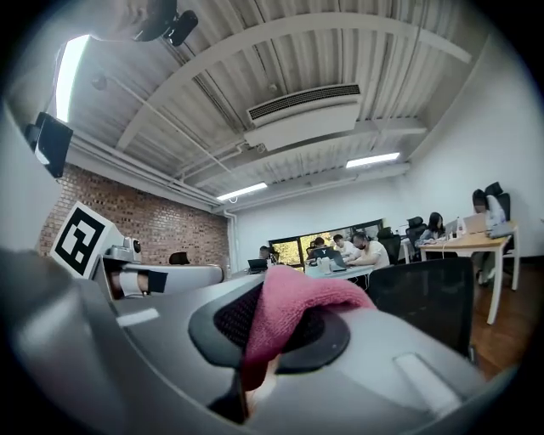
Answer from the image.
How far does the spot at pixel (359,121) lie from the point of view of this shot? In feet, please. 5.5 ft
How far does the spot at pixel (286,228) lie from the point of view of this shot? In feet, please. 12.2 ft
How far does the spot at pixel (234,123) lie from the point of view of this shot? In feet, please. 5.3 ft
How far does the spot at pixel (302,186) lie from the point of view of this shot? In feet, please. 10.0 ft
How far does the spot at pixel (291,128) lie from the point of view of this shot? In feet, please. 4.9 ft
